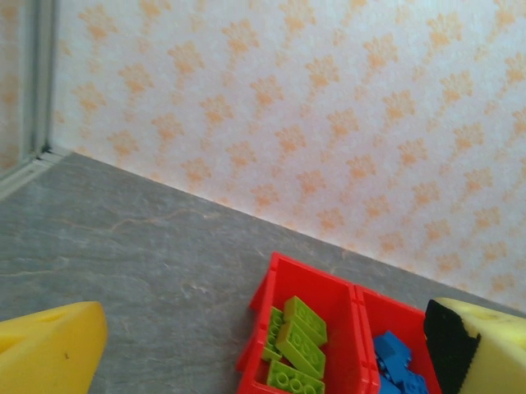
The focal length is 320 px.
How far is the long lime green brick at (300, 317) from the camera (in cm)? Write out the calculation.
True size ≈ 7.1 cm
Edges: (285, 303), (326, 341)
Apparent size = √((326 − 285)² + (341 − 303)²) = 56 px
Distance from the camera = focal length × true size / apparent size = 320 × 7.1 / 56 = 40.6 cm
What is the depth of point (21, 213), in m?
0.428
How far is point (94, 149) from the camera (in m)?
0.606
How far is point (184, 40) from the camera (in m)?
0.513
